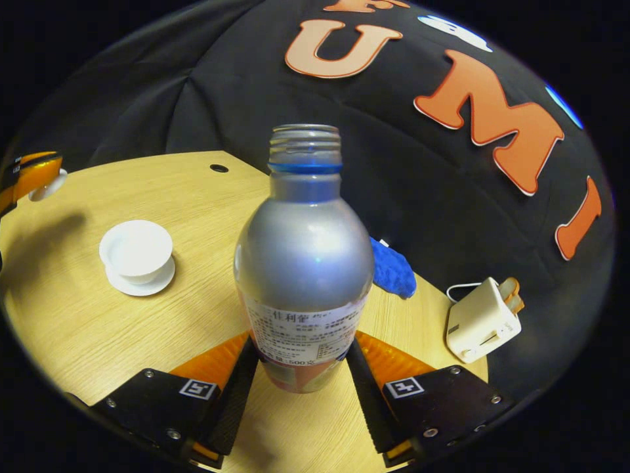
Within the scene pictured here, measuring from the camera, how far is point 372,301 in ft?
1.239

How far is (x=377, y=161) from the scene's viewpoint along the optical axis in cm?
45.2

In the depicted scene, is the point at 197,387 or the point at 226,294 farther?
the point at 226,294

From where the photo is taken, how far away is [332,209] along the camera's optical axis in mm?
81

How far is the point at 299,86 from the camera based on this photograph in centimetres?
41.8

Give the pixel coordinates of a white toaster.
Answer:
(482, 318)

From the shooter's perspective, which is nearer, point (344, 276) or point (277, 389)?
point (344, 276)

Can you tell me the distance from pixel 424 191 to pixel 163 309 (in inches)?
21.47

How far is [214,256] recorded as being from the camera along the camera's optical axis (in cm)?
29.4

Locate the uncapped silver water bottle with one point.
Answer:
(304, 263)

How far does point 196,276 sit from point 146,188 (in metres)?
0.277

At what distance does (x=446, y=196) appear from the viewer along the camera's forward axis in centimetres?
41.5

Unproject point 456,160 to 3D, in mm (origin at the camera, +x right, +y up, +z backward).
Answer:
(316, 190, -361)

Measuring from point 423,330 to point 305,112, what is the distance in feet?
2.113

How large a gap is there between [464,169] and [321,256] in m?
0.475

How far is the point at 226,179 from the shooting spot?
0.497 metres

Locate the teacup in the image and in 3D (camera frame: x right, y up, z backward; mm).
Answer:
(136, 249), at (-214, -17, -185)

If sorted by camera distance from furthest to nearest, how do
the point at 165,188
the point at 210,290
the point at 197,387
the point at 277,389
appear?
the point at 165,188 → the point at 210,290 → the point at 277,389 → the point at 197,387

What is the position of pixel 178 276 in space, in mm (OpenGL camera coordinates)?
(-183, -60, -235)

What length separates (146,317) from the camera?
0.550 feet
